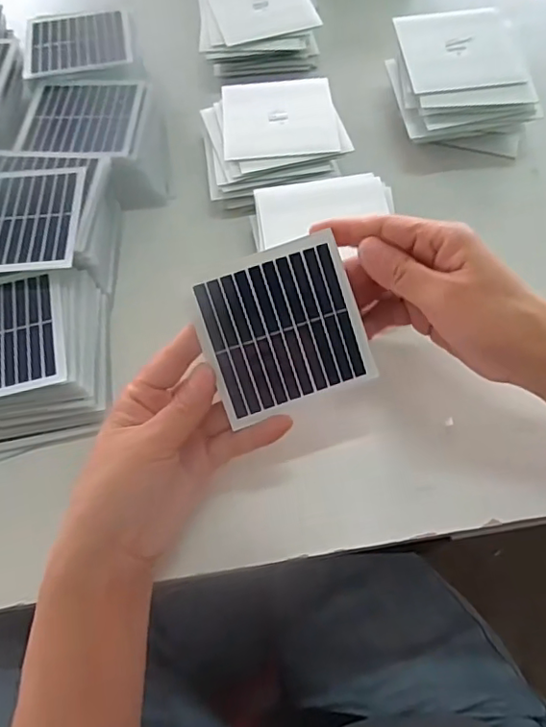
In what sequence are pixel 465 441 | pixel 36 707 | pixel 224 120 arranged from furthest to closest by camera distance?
pixel 224 120, pixel 465 441, pixel 36 707

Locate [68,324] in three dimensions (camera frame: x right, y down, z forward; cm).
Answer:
(-13.1, -2.6, 36.4)

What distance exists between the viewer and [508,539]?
1034mm

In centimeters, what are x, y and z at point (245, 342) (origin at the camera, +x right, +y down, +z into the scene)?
(-1.5, -1.2, 31.6)

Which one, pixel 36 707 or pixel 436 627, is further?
pixel 436 627

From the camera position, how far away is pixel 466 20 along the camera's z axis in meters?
0.45

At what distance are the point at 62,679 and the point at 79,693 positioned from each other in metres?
0.01

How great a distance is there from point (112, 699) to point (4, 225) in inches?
11.72

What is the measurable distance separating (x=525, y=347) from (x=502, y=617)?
0.92 m

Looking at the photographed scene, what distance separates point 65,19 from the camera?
495 millimetres

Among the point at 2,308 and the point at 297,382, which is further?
the point at 2,308

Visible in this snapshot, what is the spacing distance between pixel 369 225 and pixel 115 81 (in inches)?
11.50

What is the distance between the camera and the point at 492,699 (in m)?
0.45

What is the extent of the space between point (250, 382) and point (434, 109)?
268 millimetres

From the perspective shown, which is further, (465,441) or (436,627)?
(436,627)

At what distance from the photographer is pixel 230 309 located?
31.3 cm

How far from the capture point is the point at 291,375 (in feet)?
1.06

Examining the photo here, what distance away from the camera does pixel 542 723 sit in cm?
46.7

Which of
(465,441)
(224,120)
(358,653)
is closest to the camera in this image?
(465,441)

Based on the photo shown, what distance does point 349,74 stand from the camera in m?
0.52

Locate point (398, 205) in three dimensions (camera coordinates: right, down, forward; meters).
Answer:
(0.103, -0.131, 0.455)

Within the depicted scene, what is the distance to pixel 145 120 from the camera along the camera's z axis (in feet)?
1.46

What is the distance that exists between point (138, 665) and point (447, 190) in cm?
40.2
